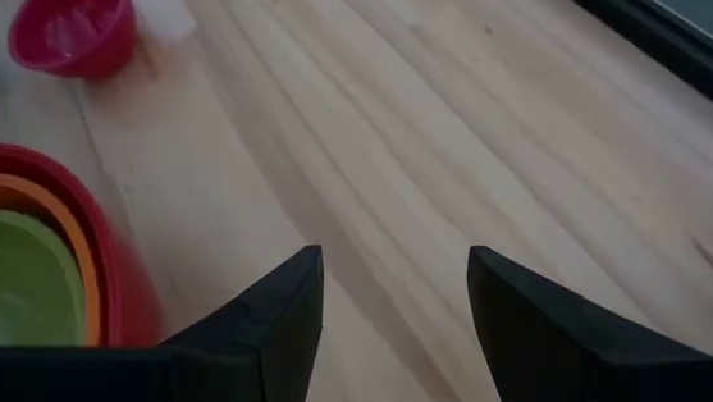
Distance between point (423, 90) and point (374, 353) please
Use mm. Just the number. 192
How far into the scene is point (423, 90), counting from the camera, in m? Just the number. 0.316
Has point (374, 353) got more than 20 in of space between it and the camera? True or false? False.
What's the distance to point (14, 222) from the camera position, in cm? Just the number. 23.3
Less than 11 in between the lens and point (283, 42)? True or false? False.
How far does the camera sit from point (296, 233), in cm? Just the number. 29.6
